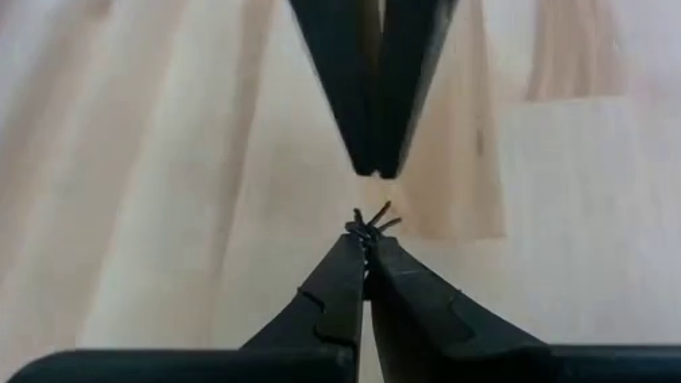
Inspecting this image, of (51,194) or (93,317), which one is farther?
(51,194)

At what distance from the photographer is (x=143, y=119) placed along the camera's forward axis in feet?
0.582

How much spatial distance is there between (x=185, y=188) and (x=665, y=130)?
15.7cm

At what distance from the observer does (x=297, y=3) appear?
3.62 inches

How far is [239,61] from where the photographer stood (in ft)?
0.594

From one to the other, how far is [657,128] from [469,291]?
0.252 feet

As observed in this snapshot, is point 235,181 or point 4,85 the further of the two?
point 4,85

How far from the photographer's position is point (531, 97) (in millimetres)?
147

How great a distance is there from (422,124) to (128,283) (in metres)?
0.112

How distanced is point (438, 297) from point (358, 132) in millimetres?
44

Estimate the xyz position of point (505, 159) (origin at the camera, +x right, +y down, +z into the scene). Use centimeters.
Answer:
(5.2, -1.0, 13.9)

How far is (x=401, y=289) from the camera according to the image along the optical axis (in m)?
0.078

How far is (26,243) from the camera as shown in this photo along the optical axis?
16.1 centimetres

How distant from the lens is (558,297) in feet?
0.389

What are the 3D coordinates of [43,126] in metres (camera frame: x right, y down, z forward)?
(-0.130, -0.029, 0.188)

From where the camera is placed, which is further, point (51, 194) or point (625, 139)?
point (51, 194)

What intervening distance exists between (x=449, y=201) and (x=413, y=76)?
55 millimetres

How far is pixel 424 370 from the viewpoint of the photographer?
0.217 ft

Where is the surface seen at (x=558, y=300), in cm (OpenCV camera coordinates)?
(5.8, 2.9, 11.8)

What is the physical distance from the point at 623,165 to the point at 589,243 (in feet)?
0.091

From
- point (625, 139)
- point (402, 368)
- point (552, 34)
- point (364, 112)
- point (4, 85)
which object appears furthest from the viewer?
point (4, 85)

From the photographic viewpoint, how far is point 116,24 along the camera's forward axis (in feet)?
0.687

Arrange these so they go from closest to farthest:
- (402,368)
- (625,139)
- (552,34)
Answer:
(402,368) < (625,139) < (552,34)
